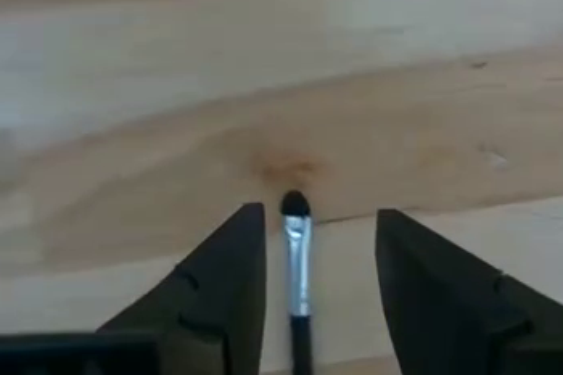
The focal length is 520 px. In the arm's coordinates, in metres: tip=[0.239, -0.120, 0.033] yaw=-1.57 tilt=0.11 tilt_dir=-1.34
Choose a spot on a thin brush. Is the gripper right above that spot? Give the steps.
Thin brush: pixel (295, 208)
Going straight down, the gripper lands at: (305, 174)
Error right in the picture ≈ -0.003 m
Error up in the picture ≈ -0.009 m
Picture right, in the arm's axes = (cos(yaw), sin(yaw)) = (cos(-1.57), sin(-1.57)) = (0.001, -1.000)
Picture up, in the arm's axes = (-sin(yaw), cos(yaw)) = (1.000, 0.001)
Move = error right * picture right + error up * picture up = -0.003 * (0.001, -1.000) + (-0.009) * (1.000, 0.001) = (-0.009, 0.003) m
Target = tip + move = (0.239, -0.120) + (-0.009, 0.003) = (0.230, -0.117) m
Distance to move = sqrt((-0.009)^2 + 0.003^2) = 0.009 m
Lined up (within 0.02 m)? 0.009 < 0.02, so yes
